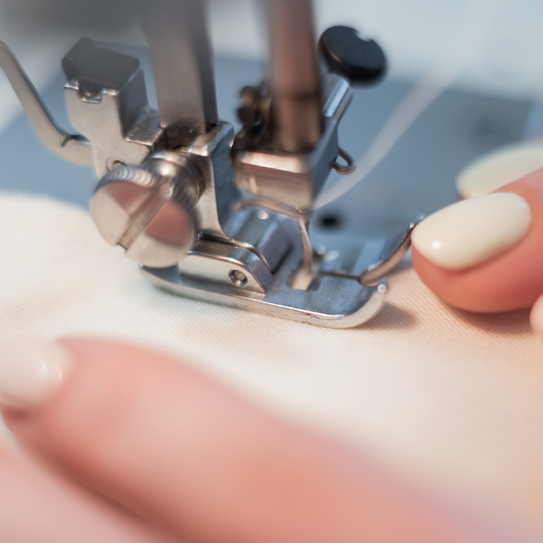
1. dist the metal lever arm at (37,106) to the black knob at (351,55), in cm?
3.8
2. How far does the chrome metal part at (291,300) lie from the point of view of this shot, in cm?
12.3
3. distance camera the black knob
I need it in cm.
12.1
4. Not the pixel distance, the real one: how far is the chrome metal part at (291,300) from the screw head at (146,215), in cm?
2.1
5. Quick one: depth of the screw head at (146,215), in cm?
11.2
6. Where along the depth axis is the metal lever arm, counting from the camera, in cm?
12.0
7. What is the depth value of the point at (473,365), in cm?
11.9
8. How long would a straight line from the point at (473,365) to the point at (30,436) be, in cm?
5.0
